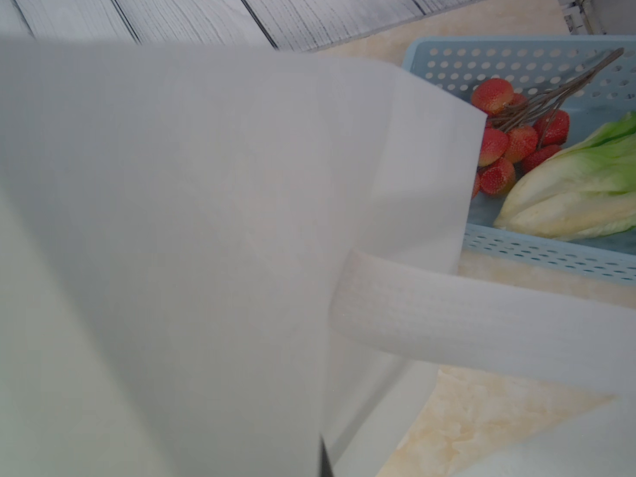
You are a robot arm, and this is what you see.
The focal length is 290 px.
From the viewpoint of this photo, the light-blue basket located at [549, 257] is 294 mm away.
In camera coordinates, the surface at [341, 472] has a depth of 163 mm.
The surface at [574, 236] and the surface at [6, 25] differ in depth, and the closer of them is the surface at [574, 236].
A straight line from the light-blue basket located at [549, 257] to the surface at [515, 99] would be 174 mm long.
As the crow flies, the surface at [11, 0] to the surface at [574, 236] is 743 mm.
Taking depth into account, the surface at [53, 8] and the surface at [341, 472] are 630 mm apart.
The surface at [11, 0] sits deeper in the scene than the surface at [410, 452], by 72 mm.
